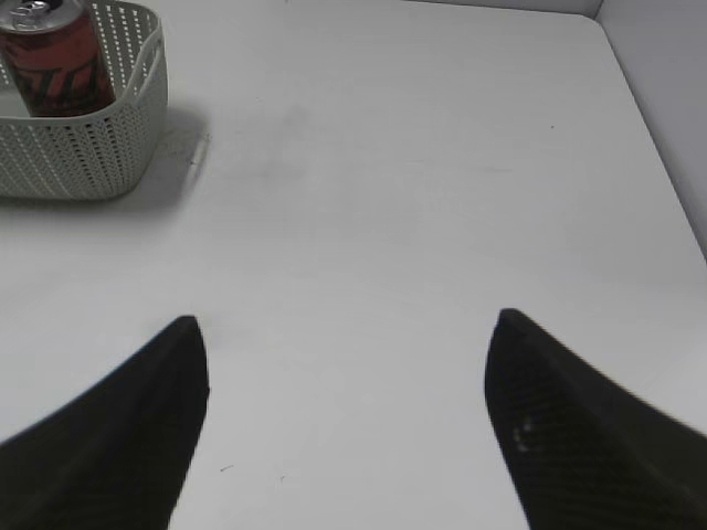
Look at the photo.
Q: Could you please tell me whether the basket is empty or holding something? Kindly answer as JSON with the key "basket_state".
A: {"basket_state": "holding something"}
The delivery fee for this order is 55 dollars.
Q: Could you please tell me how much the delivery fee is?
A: The delivery fee is 55 dollars.
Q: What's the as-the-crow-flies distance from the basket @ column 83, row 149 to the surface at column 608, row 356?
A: 36.4 centimeters
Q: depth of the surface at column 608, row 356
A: 34.7 centimeters
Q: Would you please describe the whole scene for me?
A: A mostly bare white surface fills the view, with a light-coloured perforated basket containing a dark red can at the upper left. Dark, blurry gripper fingers reach in from the bottom corners, and a greyish vertical surface runs along the right edge.
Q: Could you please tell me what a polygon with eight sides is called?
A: An octagon.
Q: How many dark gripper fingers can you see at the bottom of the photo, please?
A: Two gripper fingers.
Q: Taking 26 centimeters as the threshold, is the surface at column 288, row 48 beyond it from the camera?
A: Yes
